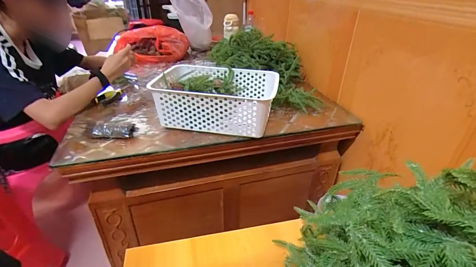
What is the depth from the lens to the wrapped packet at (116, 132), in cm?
63.8
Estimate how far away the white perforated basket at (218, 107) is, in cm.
71.4
